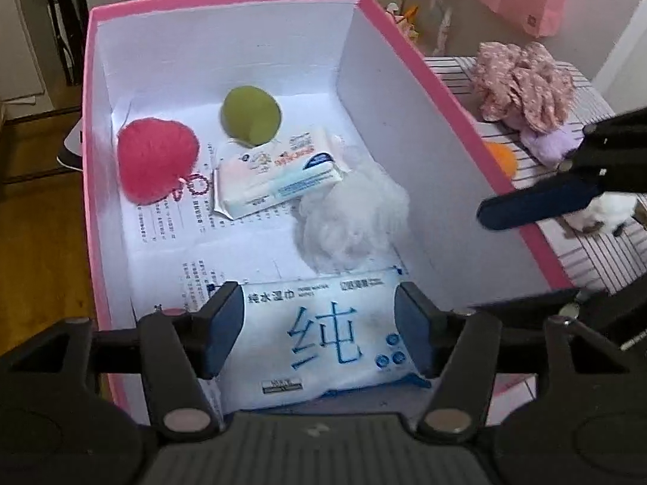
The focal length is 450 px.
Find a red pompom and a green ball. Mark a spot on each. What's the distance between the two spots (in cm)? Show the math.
Red pompom: pixel (157, 159), depth ≈ 27.9 cm
Green ball: pixel (250, 115), depth ≈ 32.7 cm
Gap across the image ≈ 6.6 cm
Depth gap = 32.7 - 27.9 = 4.8 cm
Distance = sqrt(gap across the image^2 + depth gap^2) = sqrt(6.6^2 + 4.8^2) = 8.2 cm
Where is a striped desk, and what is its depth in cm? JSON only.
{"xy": [627, 248], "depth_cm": 34.8}
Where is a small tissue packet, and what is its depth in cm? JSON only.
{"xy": [279, 172], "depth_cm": 27.9}
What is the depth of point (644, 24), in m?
0.740
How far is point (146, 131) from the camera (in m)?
0.284
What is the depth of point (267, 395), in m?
0.220
